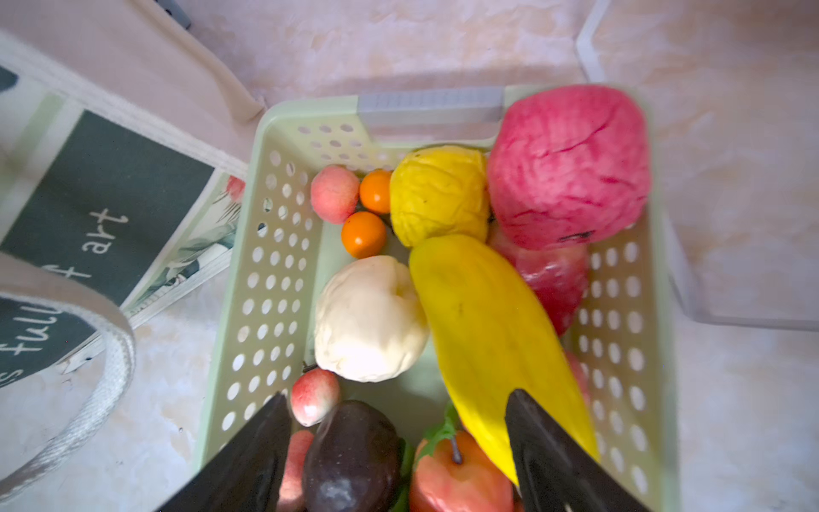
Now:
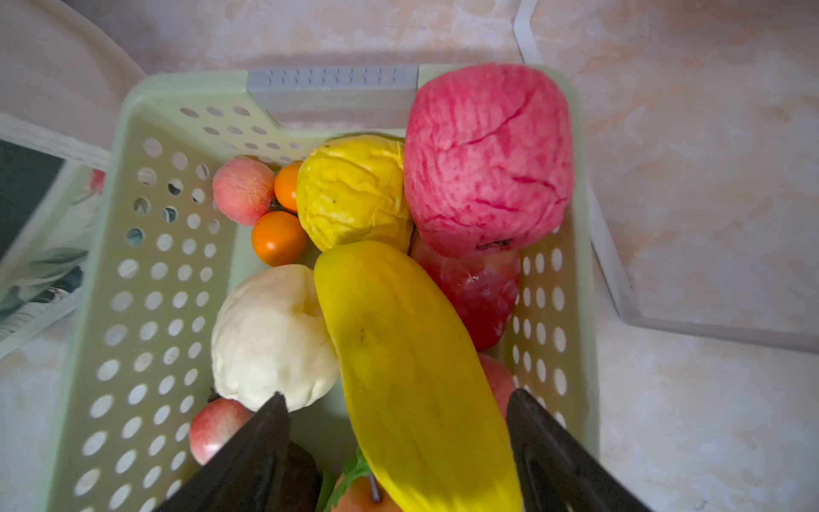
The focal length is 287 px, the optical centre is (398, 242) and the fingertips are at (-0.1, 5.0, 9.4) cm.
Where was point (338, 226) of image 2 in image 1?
[427, 222]
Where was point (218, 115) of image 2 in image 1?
[326, 132]
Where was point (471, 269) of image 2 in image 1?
[546, 261]
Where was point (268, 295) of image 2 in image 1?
[370, 278]
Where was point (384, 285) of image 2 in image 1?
[476, 269]
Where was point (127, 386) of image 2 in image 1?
[253, 349]
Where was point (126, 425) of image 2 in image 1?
[251, 381]
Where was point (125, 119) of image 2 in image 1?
[260, 136]
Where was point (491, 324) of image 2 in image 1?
[560, 313]
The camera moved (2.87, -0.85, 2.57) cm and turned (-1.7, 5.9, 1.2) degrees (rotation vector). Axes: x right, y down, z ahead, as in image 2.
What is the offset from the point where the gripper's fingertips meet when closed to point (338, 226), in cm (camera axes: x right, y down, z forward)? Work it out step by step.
Same point in image 1: (427, 222)
Lens distortion: small
With the camera's turn undone = (427, 222) rotated by (1.7, -5.9, -1.2) degrees = (397, 213)
Shift in x = 397 − 338 = 59 px
Pixels from centre = 397 − 398 = -1 px
Depth = (focal length × move right − pixels from centre × move ahead) / shift = (287 × 2.87 − (-1) × 2.57) / 59 = (823.69 − (-2.57)) / 59 = 826.26 / 59 = 14.0 cm
Right of the camera = (x − centre x) × depth / focal length = (338 − 398) × 14.0 / 287 = -2.9 cm
Down from the camera = (y − centre y) × depth / focal length = (226 − 242) × 14.0 / 287 = -0.8 cm
From the fingertips = (right, down, depth) − fingertips = (-2.9, -0.8, 14.0) − (-0.1, 5.0, 9.4) = (-2.8, -5.8, 4.6) cm
Is that point where the fingertips would close? no
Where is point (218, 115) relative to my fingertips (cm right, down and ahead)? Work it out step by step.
Same point in image 1: (326, 132)
Lens distortion: small
With the camera's turn undone = (326, 132) rotated by (1.7, -5.9, -1.2) degrees = (290, 120)
Shift in x = 290 − 218 = 72 px
Pixels from centre = 290 − 398 = -108 px
Depth = (focal length × move right − pixels from centre × move ahead) / shift = (287 × 2.87 − (-108) × 2.57) / 72 = (823.69 − (-277.56)) / 72 = 1101.25 / 72 = 15.3 cm
Right of the camera ≈ -9.6 cm
Down from the camera ≈ -6.3 cm
From the fingertips = (right, down, depth) − fingertips = (-9.6, -6.3, 15.3) − (-0.1, 5.0, 9.4) = (-9.5, -11.3, 5.9) cm
Is that point where the fingertips would close? no
